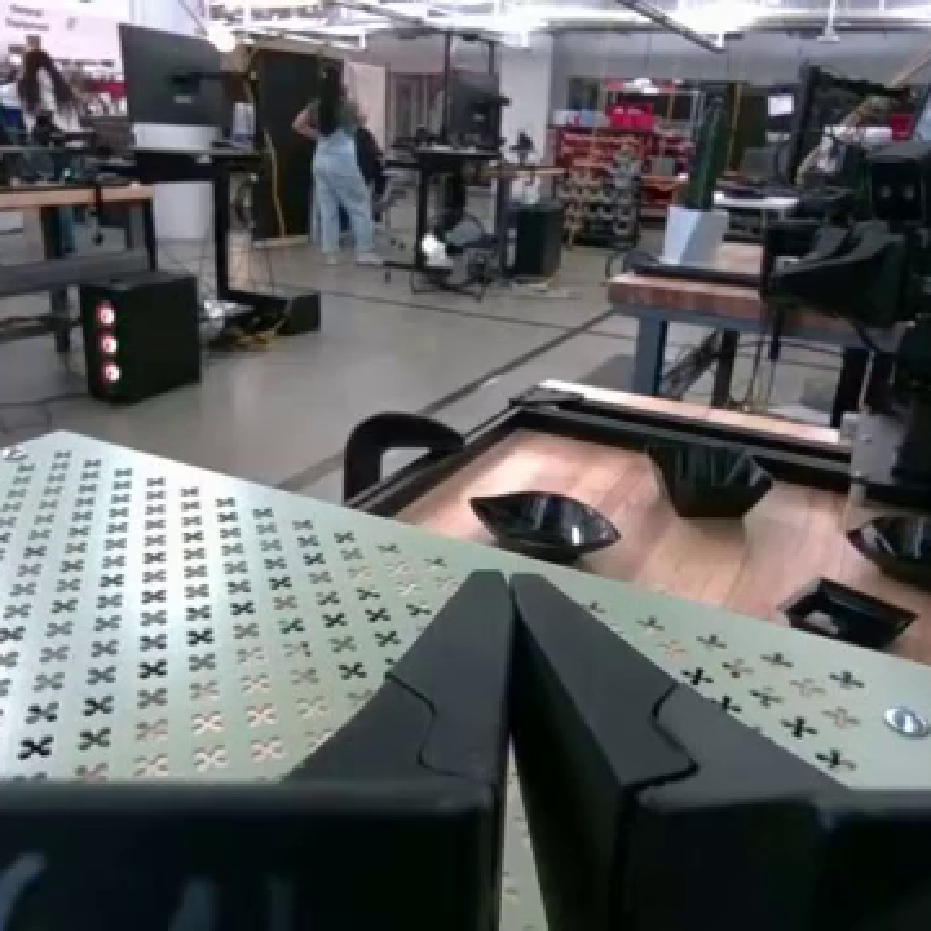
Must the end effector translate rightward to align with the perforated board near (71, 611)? no
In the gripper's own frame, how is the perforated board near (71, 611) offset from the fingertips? 10.5 cm left, 5.1 cm down and 9.1 cm forward
